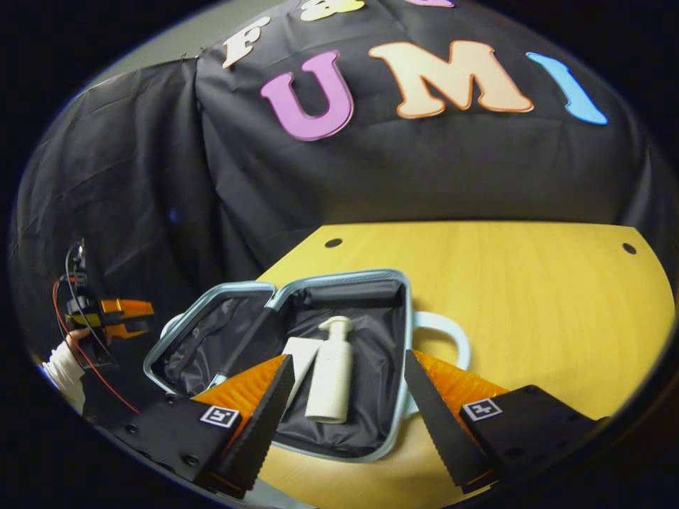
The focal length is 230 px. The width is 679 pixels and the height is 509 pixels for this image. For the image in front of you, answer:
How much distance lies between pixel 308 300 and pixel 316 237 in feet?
1.208

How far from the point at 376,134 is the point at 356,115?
0.275ft

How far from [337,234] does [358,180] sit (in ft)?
0.669

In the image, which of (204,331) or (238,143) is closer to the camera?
(204,331)

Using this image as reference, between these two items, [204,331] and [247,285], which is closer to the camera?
[204,331]

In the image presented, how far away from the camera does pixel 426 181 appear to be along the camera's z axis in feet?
1.770

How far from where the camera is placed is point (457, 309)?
32.4cm

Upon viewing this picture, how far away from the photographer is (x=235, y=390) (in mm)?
89

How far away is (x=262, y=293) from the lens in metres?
0.452

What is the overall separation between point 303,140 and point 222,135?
0.389 meters

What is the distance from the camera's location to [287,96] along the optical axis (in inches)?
20.27

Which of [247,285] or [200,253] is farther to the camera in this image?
[200,253]

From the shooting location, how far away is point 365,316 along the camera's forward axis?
37.1 cm

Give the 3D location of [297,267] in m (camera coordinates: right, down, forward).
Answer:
(-0.113, 0.040, 0.602)

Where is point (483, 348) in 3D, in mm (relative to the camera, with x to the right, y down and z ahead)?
(200, 147, 243)

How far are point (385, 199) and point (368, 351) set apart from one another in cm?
47.7

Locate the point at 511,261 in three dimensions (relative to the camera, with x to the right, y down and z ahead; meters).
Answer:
(0.359, 0.013, 0.373)

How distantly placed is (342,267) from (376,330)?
0.749 feet

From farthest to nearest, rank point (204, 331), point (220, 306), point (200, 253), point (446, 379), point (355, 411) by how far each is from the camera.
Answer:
point (200, 253) > point (220, 306) > point (204, 331) > point (355, 411) > point (446, 379)

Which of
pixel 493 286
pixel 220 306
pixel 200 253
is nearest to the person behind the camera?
pixel 493 286

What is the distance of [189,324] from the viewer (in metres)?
0.384

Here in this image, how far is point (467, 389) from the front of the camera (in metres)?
0.080

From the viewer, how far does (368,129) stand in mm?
510
